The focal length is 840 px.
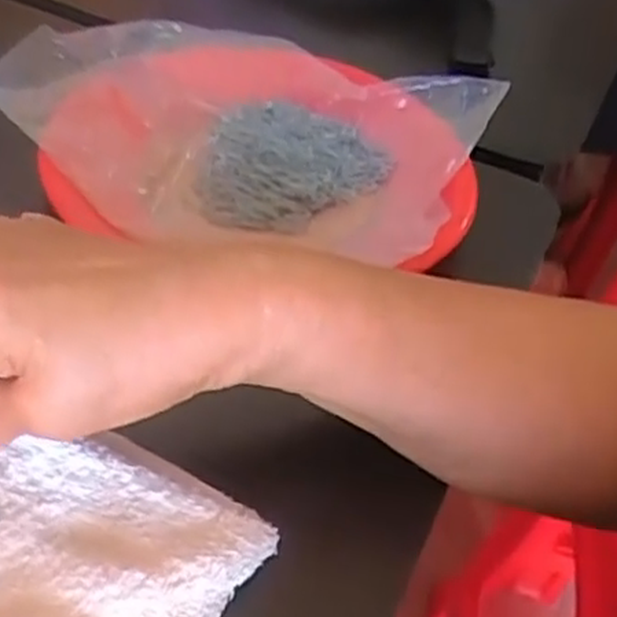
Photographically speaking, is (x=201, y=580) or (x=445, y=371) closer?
(x=201, y=580)

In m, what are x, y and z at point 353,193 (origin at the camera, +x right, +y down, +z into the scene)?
(0.025, -0.066, 0.475)

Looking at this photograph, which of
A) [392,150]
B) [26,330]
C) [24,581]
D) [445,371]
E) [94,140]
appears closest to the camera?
[26,330]

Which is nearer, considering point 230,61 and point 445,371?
point 445,371

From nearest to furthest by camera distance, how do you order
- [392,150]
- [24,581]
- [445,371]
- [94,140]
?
[24,581] < [445,371] < [94,140] < [392,150]

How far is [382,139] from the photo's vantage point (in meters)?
0.503

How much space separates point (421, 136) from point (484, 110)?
0.039 metres

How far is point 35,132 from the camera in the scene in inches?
16.35

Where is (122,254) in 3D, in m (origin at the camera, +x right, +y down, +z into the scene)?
(-0.061, -0.018, 0.272)

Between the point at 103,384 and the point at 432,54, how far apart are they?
1.943 ft

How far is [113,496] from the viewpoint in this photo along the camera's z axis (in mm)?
296

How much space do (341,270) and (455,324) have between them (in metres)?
0.050

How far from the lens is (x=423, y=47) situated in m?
0.752

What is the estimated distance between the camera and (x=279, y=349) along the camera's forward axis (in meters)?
0.277

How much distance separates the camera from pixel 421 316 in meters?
0.307

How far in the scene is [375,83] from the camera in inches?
20.14

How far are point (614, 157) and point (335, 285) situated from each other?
0.992 m

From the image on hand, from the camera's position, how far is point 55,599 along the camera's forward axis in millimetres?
264

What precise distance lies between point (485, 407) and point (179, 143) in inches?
9.86

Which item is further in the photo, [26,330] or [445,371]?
[445,371]

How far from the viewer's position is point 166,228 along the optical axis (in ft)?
1.406

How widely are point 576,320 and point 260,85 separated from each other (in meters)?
0.267

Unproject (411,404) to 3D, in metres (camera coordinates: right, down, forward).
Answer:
(0.036, 0.034, 0.302)
